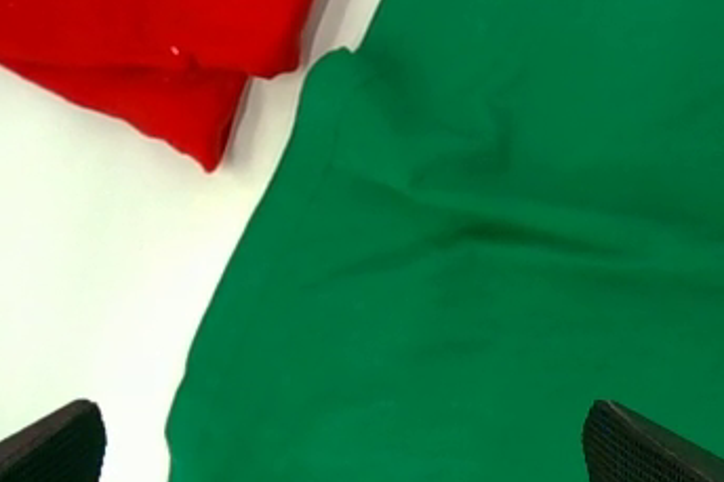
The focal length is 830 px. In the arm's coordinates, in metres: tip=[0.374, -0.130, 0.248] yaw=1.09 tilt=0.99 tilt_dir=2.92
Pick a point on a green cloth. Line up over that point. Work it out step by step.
Green cloth: pixel (640, 154)
Where the gripper would land: (535, 402)
Error right in the image ≈ 0.047 m
Error up in the image ≈ 0.106 m
Image right, in the arm's axes = (cos(yaw), sin(yaw)) = (cos(1.09), sin(1.09)) = (0.462, 0.887)
Image up, in the arm's axes = (-sin(yaw), cos(yaw)) = (-0.887, 0.462)
Move = error right · image right + error up · image up = 0.047 · (0.462, 0.887) + 0.106 · (-0.887, 0.462) = (-0.072, 0.091) m
New position = tip + move = (0.374, -0.130) + (-0.072, 0.091) = (0.302, -0.039) m
Distance to move = √((-0.072)² + 0.091²) = 0.116 m
Already lined up (within 0.02 m)? 0.116 ≥ 0.02, so no
